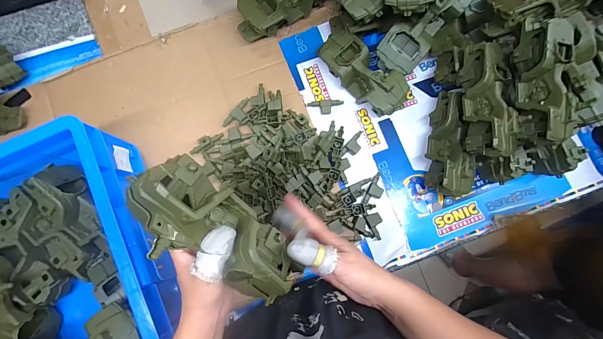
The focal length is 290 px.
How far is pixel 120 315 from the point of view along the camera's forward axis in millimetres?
379

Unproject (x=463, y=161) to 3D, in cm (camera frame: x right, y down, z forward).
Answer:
(26.3, -1.4, 47.7)

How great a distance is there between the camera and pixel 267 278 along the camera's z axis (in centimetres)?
27.7

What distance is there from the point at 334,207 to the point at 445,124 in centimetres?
23.3

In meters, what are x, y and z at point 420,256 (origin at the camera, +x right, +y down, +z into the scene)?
(0.210, 0.152, 0.517)

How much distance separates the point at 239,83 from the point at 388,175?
0.337 m

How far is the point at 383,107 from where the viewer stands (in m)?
0.515

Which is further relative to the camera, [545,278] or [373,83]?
[545,278]

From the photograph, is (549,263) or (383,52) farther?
(549,263)

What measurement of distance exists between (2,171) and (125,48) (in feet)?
0.987

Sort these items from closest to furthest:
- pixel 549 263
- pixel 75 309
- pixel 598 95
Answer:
pixel 598 95 → pixel 75 309 → pixel 549 263

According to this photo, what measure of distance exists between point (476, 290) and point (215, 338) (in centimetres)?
117.6

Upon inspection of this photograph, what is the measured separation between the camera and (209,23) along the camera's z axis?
0.577 metres

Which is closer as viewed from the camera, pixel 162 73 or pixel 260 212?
pixel 260 212

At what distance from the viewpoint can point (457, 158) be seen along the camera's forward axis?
48.7 centimetres

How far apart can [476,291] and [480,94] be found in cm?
96.2

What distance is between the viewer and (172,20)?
1.996 ft

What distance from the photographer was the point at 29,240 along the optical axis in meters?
0.458

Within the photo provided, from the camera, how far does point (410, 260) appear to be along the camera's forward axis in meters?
0.518

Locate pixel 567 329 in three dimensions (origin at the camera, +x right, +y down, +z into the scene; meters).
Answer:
(0.687, 0.413, 0.758)

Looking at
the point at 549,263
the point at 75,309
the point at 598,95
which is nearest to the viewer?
the point at 598,95

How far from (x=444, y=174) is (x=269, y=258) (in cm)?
32.7

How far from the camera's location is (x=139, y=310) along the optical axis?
0.367 metres
